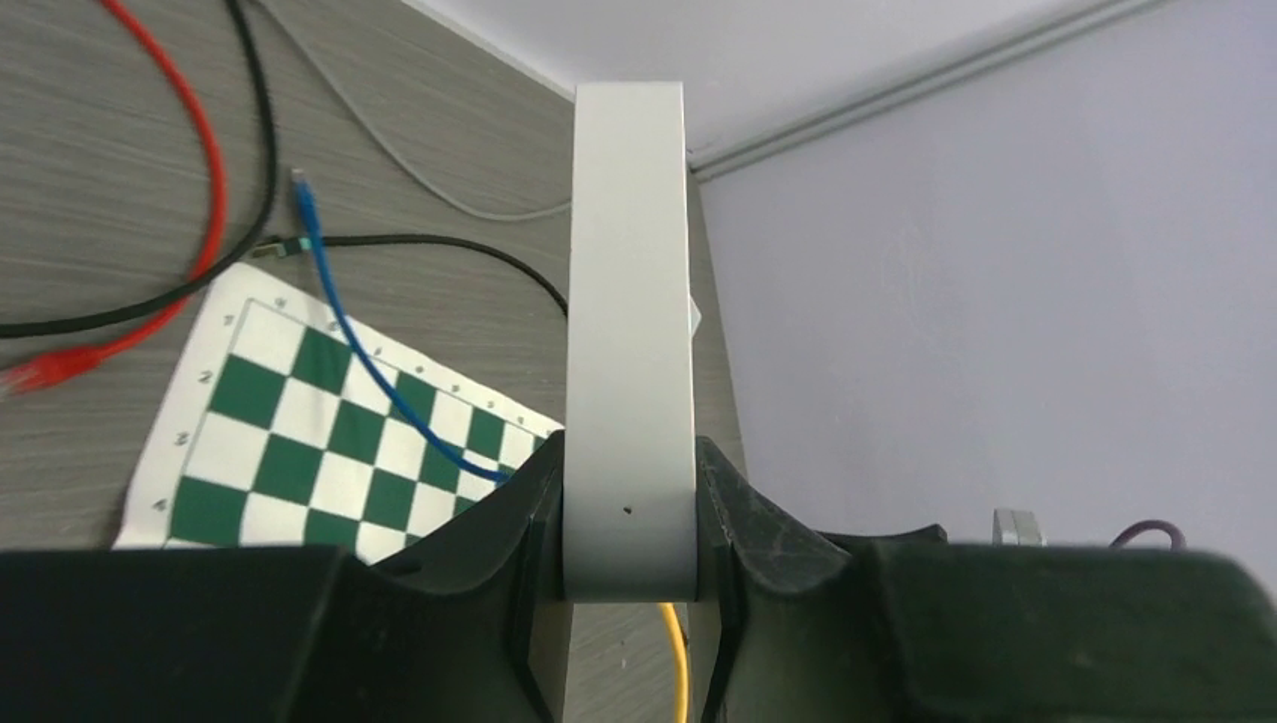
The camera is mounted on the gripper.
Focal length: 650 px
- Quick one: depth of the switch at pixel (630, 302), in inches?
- Roughly 4.7 inches
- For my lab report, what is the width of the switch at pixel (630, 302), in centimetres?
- Roughly 2.2 centimetres
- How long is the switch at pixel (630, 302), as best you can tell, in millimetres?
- Roughly 103 millimetres
